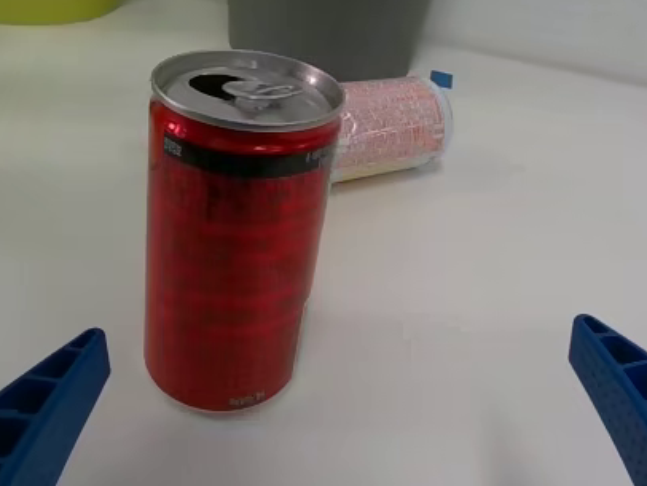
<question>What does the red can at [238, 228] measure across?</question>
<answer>I'd put it at 4.9 centimeters.</answer>
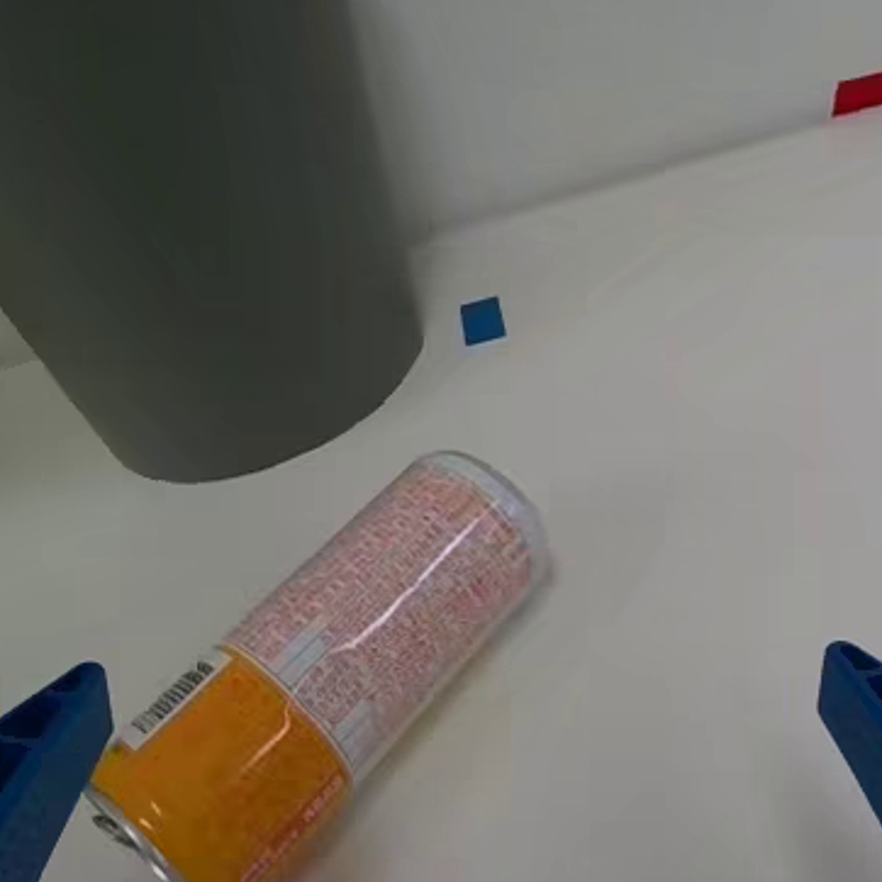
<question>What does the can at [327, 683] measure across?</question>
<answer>I'd put it at 5.0 centimeters.</answer>
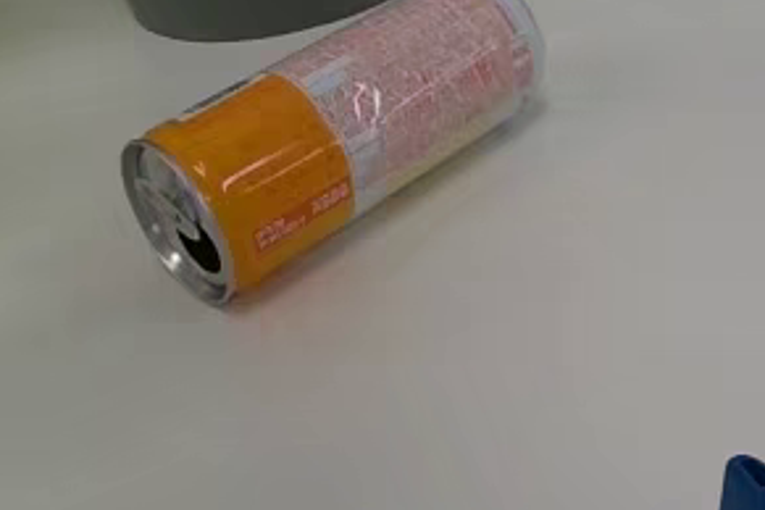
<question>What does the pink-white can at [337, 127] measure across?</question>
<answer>I'd put it at 5.1 centimeters.</answer>
